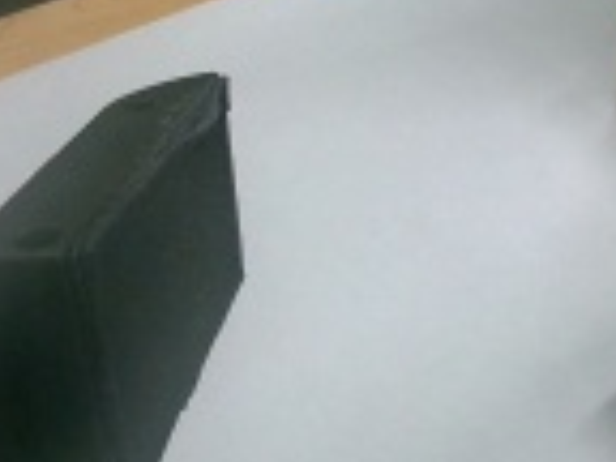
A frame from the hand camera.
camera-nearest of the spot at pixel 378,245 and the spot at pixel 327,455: The spot at pixel 327,455.
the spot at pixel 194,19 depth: 18.1 inches.
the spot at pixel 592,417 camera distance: 11.6 inches.
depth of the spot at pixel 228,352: 12.7 inches.
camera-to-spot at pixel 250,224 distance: 14.3 inches.
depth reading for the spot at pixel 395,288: 13.2 inches.
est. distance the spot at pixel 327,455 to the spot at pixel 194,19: 9.8 inches.
